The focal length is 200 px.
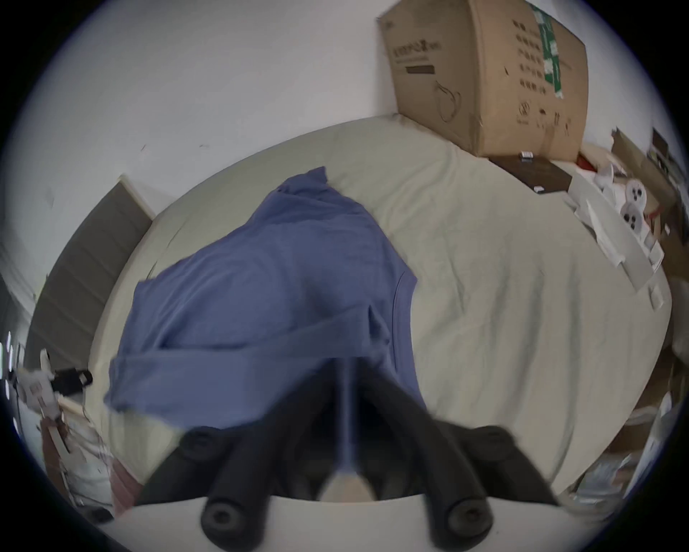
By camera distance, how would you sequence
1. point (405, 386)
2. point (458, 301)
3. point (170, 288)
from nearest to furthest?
1. point (405, 386)
2. point (458, 301)
3. point (170, 288)

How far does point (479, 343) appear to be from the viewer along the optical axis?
16.4 centimetres

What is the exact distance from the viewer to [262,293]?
0.26 metres

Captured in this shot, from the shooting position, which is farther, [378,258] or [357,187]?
[357,187]

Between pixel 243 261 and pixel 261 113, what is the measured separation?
31.67 inches

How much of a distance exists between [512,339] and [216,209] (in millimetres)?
682

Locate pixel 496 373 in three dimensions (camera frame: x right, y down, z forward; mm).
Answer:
(143, 91, 142)

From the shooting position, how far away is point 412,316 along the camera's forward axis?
19.8 centimetres

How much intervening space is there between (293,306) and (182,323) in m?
0.21

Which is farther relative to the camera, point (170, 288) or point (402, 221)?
point (170, 288)

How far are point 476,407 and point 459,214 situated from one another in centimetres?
25.2

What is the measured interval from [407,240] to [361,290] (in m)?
0.10

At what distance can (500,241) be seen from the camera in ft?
0.73

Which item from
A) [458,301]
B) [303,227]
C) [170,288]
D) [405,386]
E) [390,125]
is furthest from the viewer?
[390,125]

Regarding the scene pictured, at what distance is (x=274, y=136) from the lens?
760 millimetres

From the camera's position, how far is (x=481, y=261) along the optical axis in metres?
0.21

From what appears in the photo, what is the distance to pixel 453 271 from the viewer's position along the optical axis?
21.5 cm

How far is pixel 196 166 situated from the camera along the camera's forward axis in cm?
76.6

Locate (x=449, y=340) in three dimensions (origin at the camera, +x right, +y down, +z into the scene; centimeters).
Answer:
(10.2, 6.2, 17.4)

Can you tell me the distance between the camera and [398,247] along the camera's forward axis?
25.3cm

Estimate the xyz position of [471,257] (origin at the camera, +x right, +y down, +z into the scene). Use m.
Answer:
(0.157, -0.024, 0.220)

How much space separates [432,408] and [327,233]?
24.7 centimetres

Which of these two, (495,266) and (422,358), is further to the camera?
(495,266)
